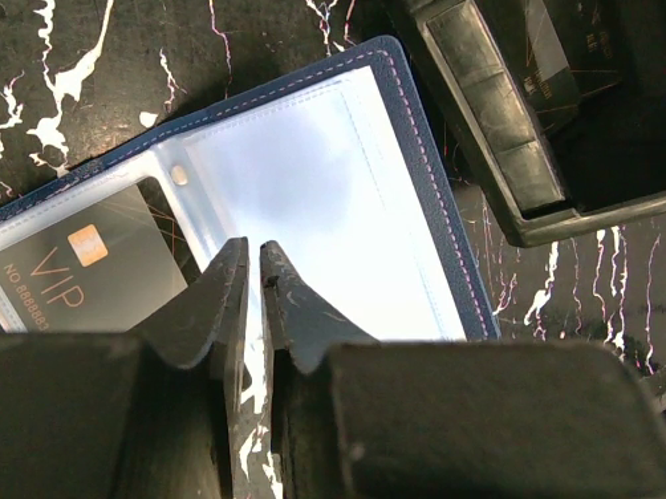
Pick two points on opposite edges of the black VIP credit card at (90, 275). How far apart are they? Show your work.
Real size: about 5.3 cm
Endpoints: (18, 312), (180, 231)
Size in pixels = sqrt((180 - 18)^2 + (312 - 231)^2) = 181 px
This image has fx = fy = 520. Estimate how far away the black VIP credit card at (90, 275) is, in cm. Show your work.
Depth = focal length * real size / size in pixels = 520 * 5.3 / 181 = 15.2 cm
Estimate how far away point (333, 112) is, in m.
0.147
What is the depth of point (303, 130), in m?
0.151
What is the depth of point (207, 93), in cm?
17.8
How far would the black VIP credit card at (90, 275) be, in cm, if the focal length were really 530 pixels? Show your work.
Depth = focal length * real size / size in pixels = 530 * 5.3 / 181 = 15.5 cm
